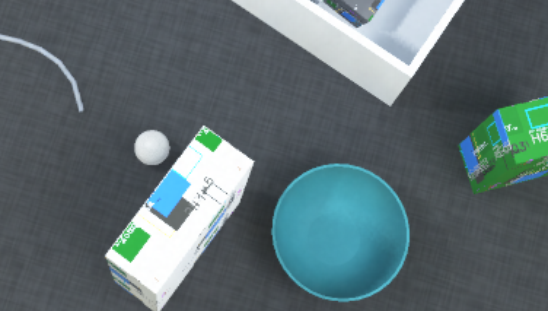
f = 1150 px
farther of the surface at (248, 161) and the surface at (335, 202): the surface at (335, 202)
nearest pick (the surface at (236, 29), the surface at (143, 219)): the surface at (143, 219)
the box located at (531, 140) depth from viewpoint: 3.9 feet
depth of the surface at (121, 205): 4.3 feet
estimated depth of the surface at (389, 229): 4.2 feet
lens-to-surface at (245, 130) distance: 4.4 feet
